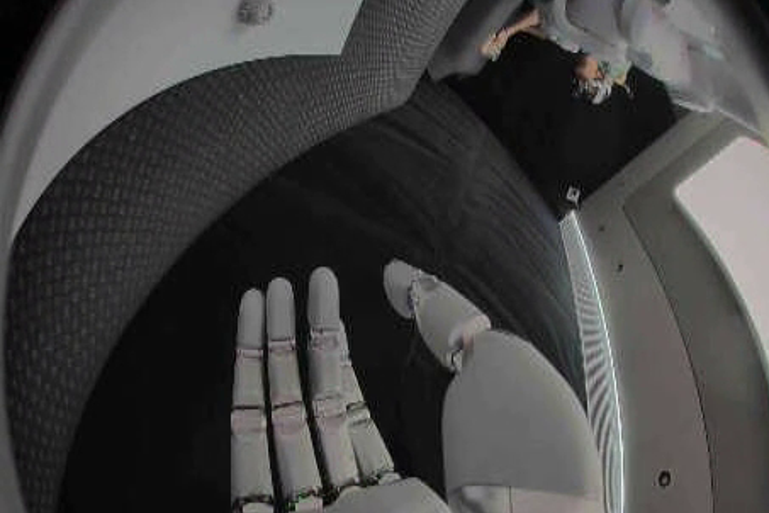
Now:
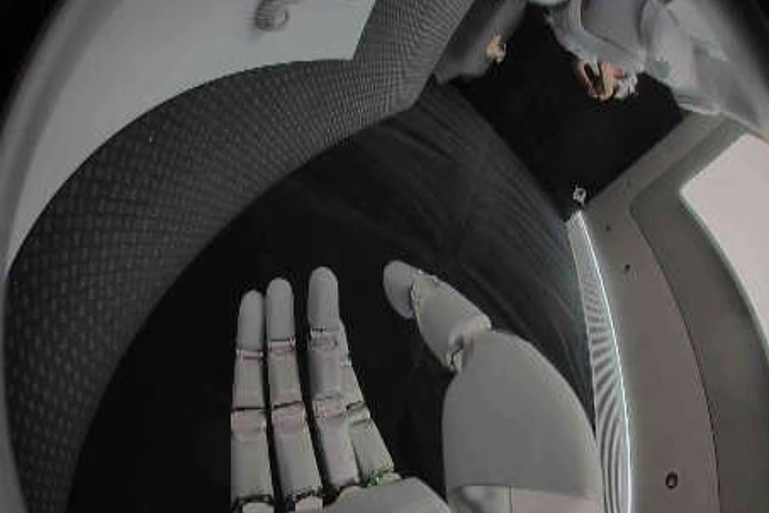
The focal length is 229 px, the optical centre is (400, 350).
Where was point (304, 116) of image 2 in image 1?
[292, 112]
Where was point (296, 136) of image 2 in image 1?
[284, 133]
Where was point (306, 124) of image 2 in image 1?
[294, 121]
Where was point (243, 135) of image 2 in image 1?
[229, 132]
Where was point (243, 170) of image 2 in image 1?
[229, 168]
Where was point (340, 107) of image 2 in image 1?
[330, 104]
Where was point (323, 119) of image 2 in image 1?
[312, 116]
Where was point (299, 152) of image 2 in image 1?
[288, 149]
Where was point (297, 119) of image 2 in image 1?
[285, 116]
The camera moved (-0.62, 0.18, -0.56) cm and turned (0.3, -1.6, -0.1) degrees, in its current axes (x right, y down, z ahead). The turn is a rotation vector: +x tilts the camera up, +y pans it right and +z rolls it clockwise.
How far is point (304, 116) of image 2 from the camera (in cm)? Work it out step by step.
In image 1: (292, 112)
Lens distortion: too large to triangulate
Depth by eye ≈ 21.4 cm
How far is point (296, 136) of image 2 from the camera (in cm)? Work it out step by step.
In image 1: (284, 133)
Lens distortion: too large to triangulate
Depth by eye ≈ 22.7 cm
